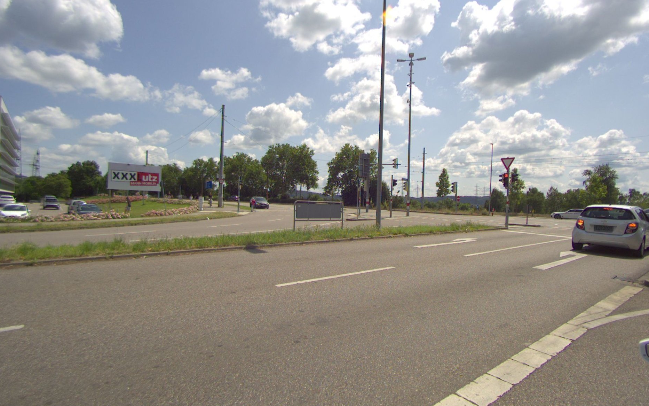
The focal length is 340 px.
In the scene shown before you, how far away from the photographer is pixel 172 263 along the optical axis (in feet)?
22.0

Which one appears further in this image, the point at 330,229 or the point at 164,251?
the point at 330,229

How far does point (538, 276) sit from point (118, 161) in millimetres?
63196

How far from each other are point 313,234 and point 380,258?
330 centimetres

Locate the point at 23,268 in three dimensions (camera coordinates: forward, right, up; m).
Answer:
(5.99, -5.28, -1.11)

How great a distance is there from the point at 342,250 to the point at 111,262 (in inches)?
205

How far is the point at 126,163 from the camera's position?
188ft

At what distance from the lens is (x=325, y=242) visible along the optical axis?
10233 mm

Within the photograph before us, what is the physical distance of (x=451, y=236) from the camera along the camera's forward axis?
518 inches

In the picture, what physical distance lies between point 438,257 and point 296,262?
3646mm

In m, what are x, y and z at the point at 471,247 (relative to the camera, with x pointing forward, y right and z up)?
(10.42, 4.48, -1.30)

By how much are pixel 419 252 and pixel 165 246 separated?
6404 millimetres

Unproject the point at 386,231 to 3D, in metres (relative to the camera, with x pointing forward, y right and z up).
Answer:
(13.06, 2.37, -1.05)

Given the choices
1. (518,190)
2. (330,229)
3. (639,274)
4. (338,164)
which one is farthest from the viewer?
(338,164)

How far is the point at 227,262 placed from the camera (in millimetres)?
7104

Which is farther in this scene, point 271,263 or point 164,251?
point 164,251

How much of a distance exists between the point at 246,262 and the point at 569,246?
1076 cm

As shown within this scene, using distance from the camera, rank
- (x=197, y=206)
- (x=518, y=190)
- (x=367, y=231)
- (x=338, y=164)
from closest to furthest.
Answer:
1. (x=367, y=231)
2. (x=197, y=206)
3. (x=518, y=190)
4. (x=338, y=164)

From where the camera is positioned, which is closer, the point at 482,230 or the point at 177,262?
the point at 177,262

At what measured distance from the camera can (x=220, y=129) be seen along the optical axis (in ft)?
135

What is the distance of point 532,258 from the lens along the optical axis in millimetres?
8930

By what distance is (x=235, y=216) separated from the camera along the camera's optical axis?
1033 inches

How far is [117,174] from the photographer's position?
5645cm
